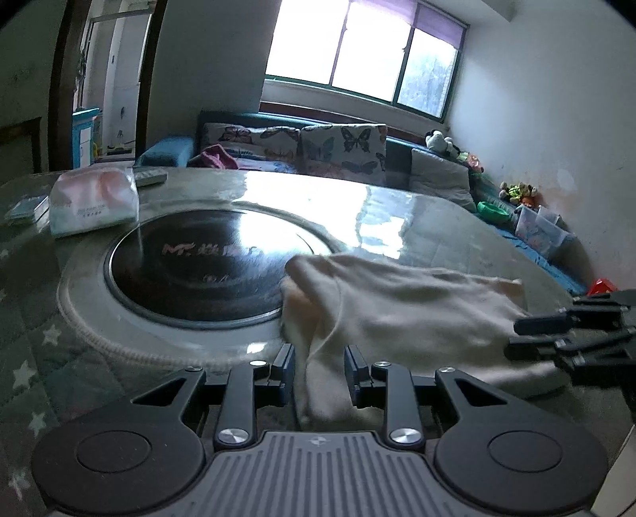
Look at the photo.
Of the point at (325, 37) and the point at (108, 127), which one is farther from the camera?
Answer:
the point at (108, 127)
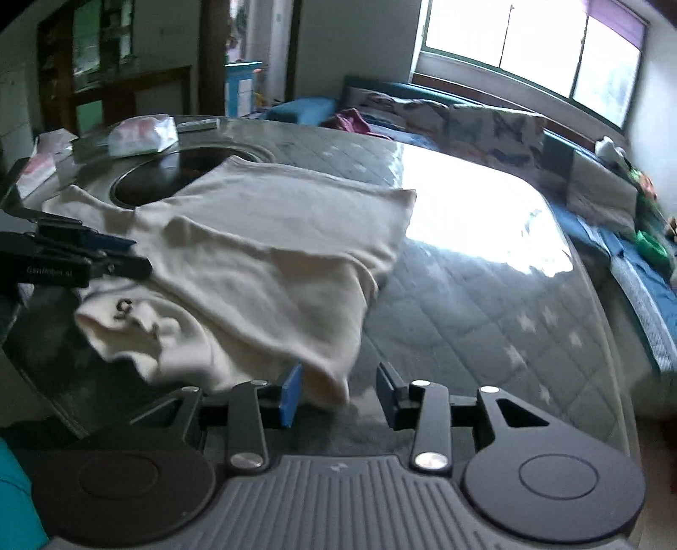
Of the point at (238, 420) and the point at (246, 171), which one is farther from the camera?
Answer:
the point at (246, 171)
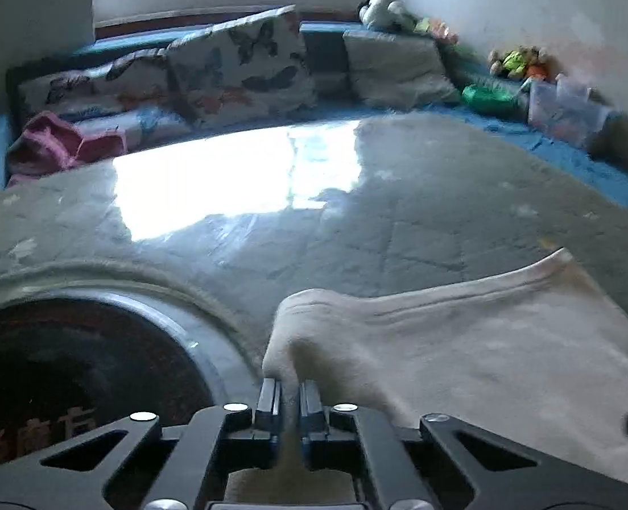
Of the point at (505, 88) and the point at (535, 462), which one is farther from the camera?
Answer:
the point at (505, 88)
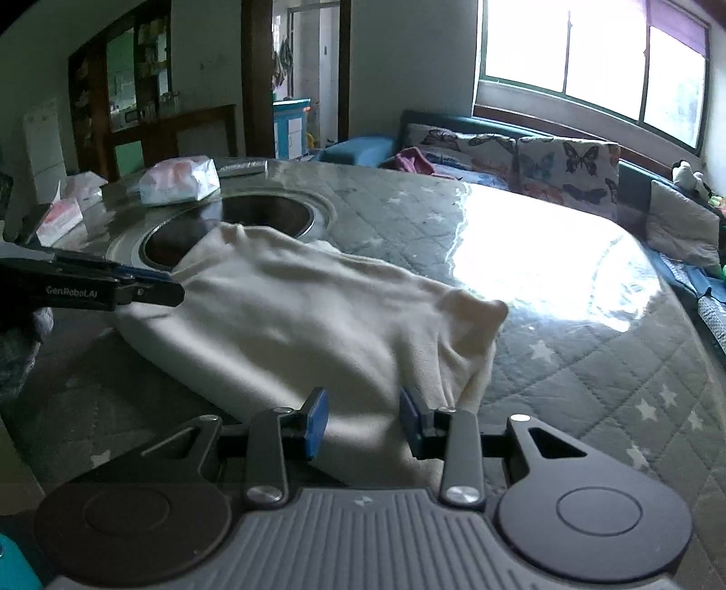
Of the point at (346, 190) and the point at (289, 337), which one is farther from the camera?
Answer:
the point at (346, 190)
